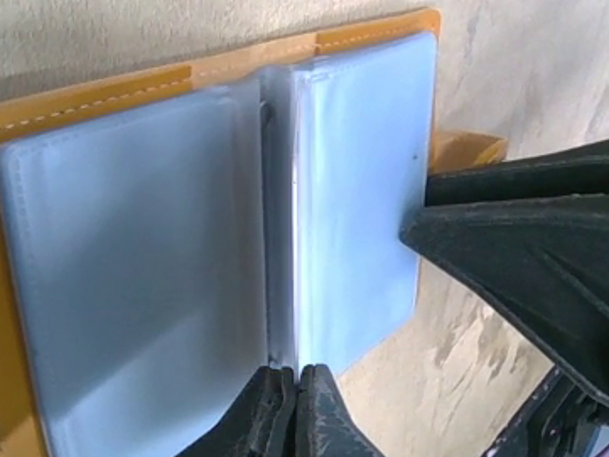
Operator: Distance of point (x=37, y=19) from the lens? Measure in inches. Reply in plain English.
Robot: The distance between the lens and point (x=37, y=19) is 5.0 in.
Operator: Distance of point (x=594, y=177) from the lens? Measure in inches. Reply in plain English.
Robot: The distance between the lens and point (x=594, y=177) is 8.2 in.
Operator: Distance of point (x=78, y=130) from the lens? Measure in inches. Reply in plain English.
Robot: The distance between the lens and point (x=78, y=130) is 5.2 in.
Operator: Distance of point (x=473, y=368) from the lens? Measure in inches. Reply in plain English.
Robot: The distance between the lens and point (x=473, y=368) is 13.1 in.
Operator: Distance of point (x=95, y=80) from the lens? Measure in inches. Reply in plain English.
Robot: The distance between the lens and point (x=95, y=80) is 5.5 in.
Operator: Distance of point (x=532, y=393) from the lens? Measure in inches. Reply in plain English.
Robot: The distance between the lens and point (x=532, y=393) is 16.4 in.
